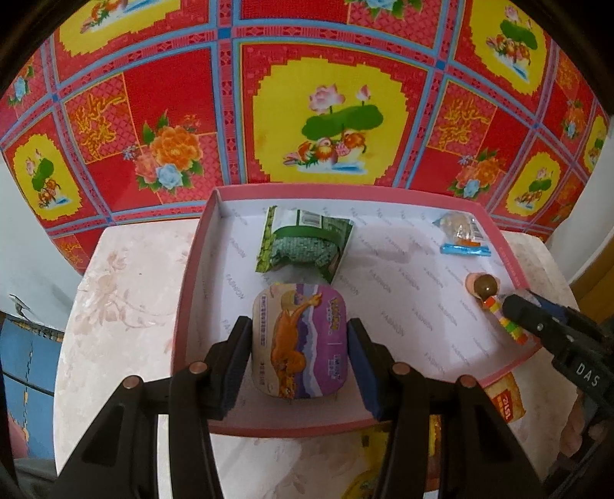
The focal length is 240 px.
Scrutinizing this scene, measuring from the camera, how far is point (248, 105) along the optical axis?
0.13 metres

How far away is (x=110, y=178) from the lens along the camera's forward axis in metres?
0.15

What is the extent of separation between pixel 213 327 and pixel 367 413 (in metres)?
0.11

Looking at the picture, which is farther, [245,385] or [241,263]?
[241,263]

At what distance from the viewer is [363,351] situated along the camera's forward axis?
0.09m

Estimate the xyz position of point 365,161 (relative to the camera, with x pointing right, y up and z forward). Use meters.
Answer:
(0.056, 0.082, 0.176)

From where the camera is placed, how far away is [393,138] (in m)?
0.16

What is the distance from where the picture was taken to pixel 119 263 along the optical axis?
164 mm

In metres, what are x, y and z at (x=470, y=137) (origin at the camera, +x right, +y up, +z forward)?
(0.157, 0.113, 0.147)

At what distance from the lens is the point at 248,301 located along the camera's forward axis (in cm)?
15.4

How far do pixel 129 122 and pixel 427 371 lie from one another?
279 millimetres

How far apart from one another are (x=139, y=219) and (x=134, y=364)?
14.5 cm

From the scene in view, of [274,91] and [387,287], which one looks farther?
[387,287]

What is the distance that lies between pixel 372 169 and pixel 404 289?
0.10m

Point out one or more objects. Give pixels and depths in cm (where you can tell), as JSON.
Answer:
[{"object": "green packet", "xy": [302, 245], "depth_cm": 14.9}, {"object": "pink-rimmed tray", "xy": [191, 268], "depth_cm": 13.7}, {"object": "purple snack cup", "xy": [302, 341], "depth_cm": 10.4}, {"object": "clear blue-ended packet", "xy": [460, 238]}]

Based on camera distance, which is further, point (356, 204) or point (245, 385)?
point (356, 204)

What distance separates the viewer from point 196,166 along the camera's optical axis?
16.4 centimetres

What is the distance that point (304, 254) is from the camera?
150 mm
